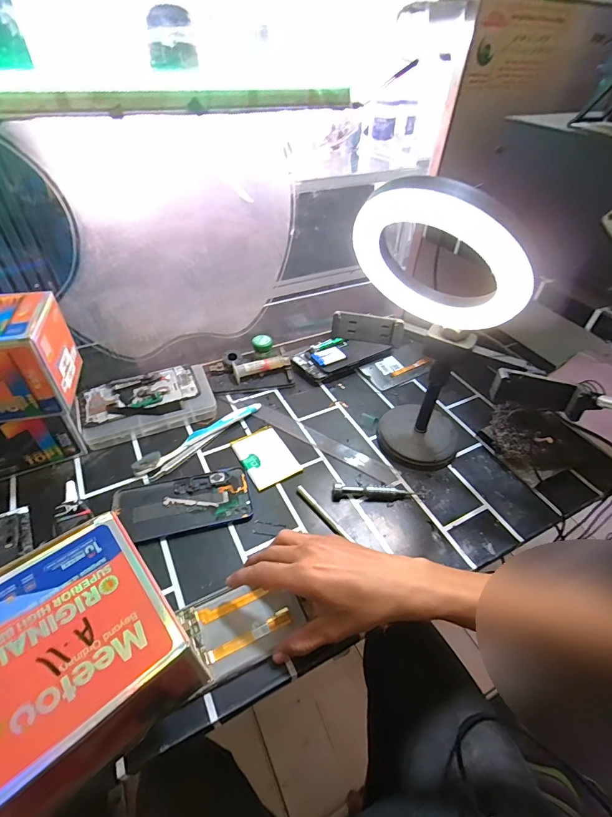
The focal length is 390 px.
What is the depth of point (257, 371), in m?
0.591
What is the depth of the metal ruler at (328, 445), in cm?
52.5
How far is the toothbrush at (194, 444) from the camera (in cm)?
51.5
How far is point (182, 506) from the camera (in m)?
0.443
